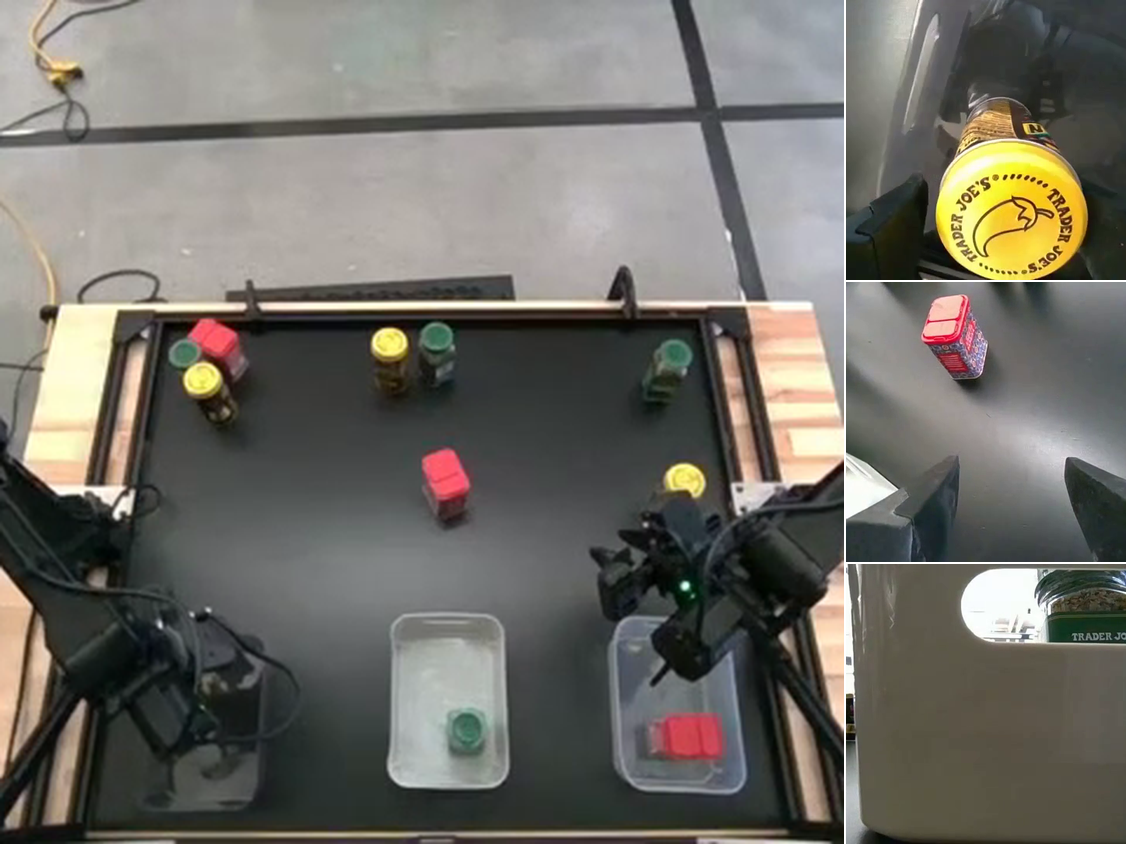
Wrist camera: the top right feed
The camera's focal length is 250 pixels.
Camera distance of the yellow-lidded jar @ (1011, 214)?
Answer:
7.7 cm.
